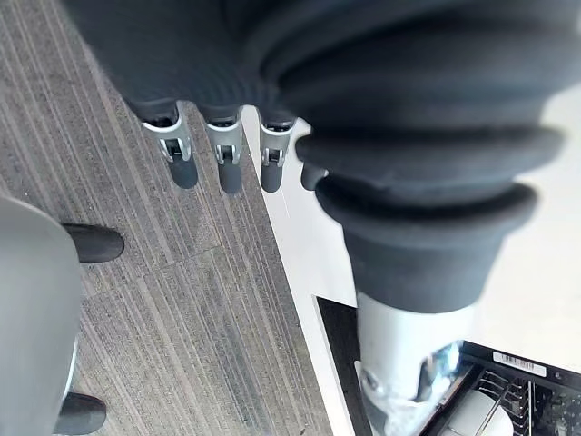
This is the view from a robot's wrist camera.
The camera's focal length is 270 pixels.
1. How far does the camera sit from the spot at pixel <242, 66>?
I'd estimate 7 centimetres.
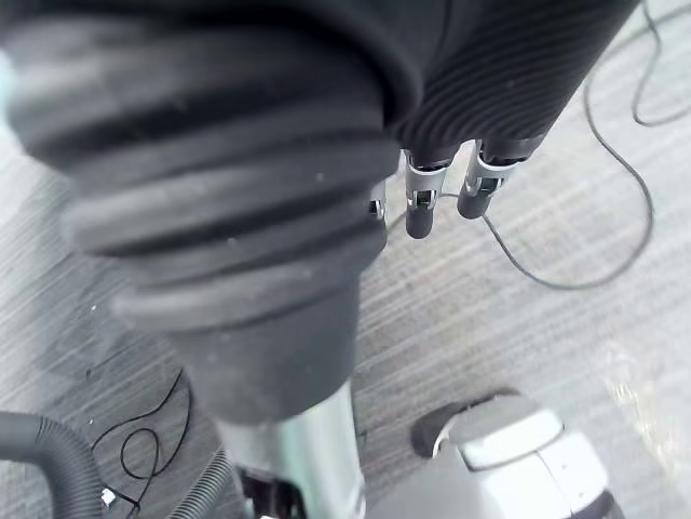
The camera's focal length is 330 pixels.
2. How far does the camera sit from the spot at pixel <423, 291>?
I'd estimate 60 centimetres.
